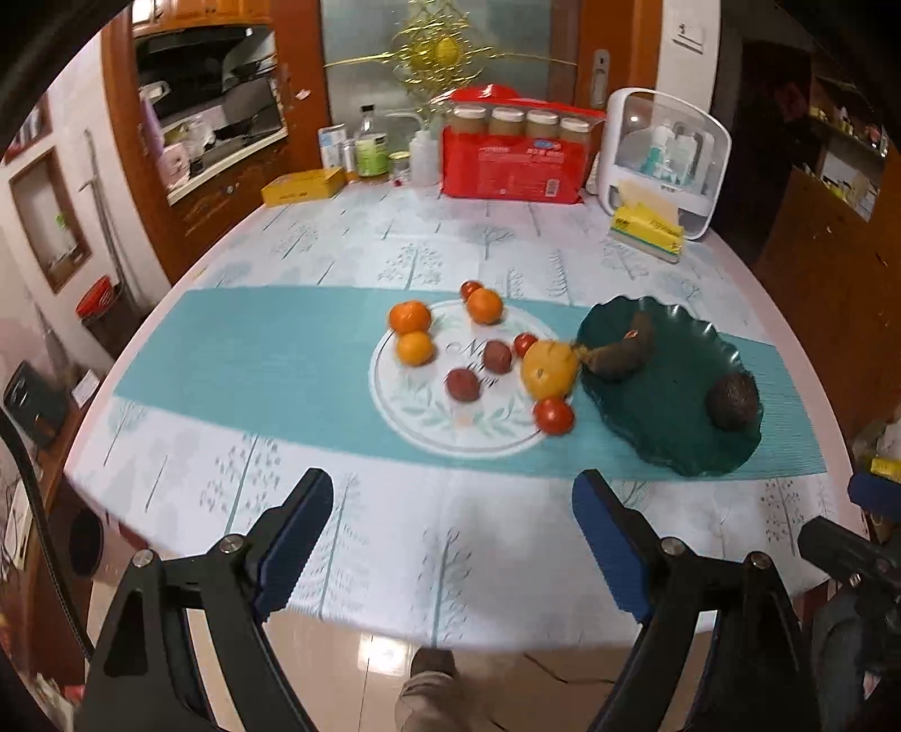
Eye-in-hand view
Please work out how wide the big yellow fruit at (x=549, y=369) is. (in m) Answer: ~0.051 m
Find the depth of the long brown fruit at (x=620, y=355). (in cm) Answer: ~30.0 cm
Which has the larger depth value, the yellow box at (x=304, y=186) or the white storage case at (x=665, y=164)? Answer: the yellow box
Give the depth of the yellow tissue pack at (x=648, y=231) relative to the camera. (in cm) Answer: ~48.4 cm
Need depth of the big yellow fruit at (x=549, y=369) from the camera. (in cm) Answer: ~28.5 cm
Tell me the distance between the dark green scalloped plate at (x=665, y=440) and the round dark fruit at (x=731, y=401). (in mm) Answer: ~83 mm
